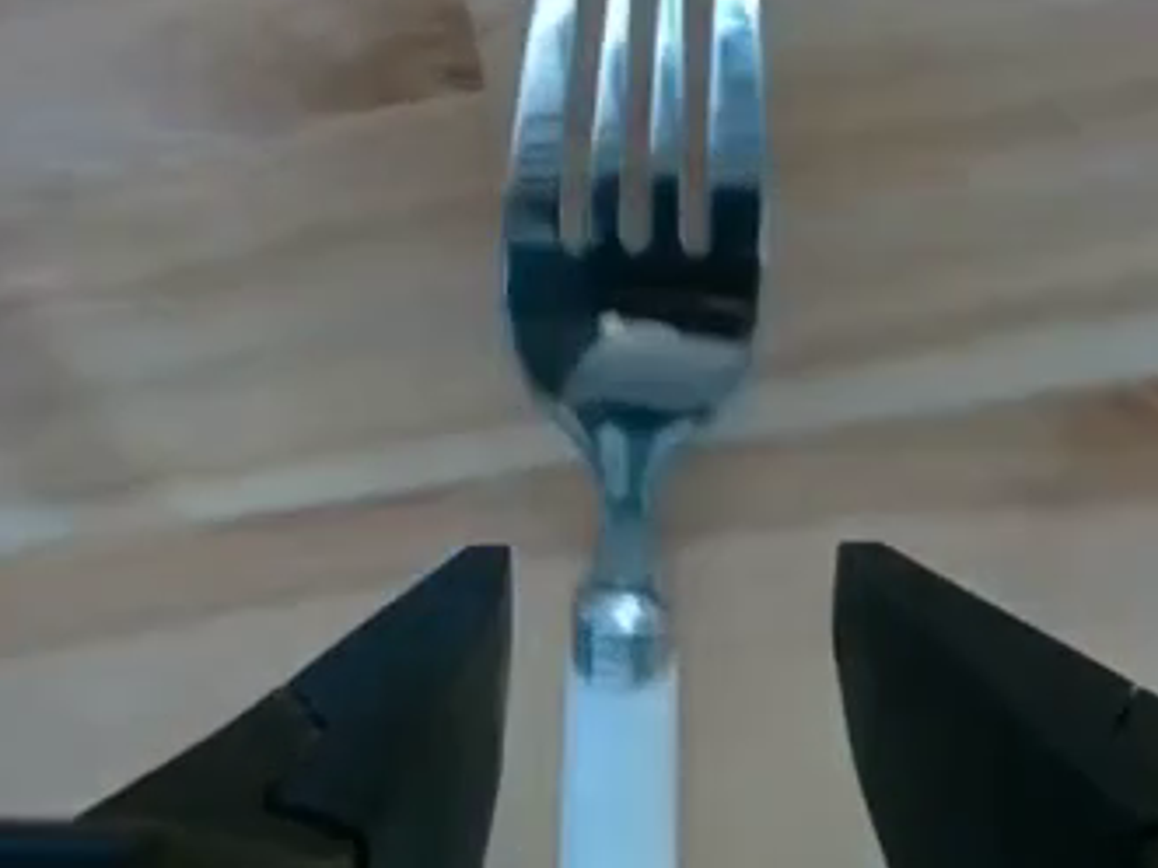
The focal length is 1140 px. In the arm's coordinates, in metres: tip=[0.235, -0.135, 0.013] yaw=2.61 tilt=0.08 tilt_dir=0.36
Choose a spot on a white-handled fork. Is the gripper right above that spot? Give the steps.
White-handled fork: at (634, 288)
Where the gripper would land: (681, 467)
Gap right in the image ≈ -0.006 m
Gap up in the image ≈ 0.028 m
Image right, in the arm's axes = (cos(yaw), sin(yaw)) = (cos(2.61), sin(2.61)) = (-0.862, 0.507)
Image up, in the arm's axes = (-sin(yaw), cos(yaw)) = (-0.507, -0.862)
Move = gap right × image right + gap up × image up = -0.006 × (-0.862, 0.507) + 0.028 × (-0.507, -0.862) = (-0.009, -0.027) m
New position = tip + move = (0.235, -0.135) + (-0.009, -0.027) = (0.226, -0.162) m
Distance to move = √((-0.009)² + (-0.027)²) = 0.028 m
Lined up (within 0.02 m)? 0.028 ≥ 0.02, so no
